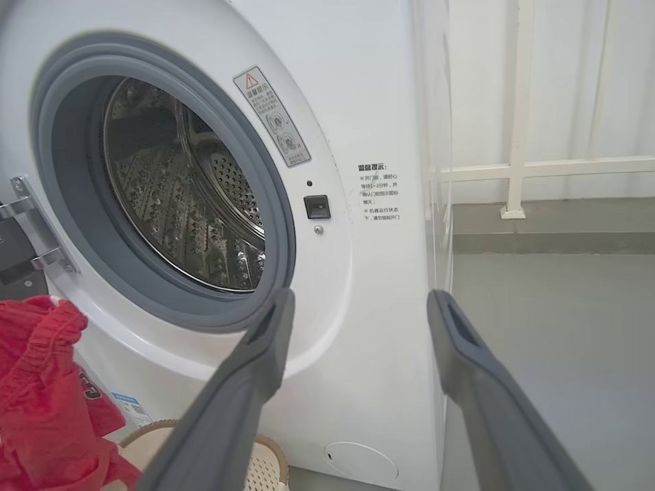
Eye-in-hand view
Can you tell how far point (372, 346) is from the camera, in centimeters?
32.2 centimeters.
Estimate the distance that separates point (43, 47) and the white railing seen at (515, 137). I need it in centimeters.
91.8 centimeters.
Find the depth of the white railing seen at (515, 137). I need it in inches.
32.5 inches.
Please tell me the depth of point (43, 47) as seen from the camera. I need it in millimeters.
312 millimeters.
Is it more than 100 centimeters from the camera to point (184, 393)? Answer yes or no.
No.
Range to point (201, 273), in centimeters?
55.8 centimeters.
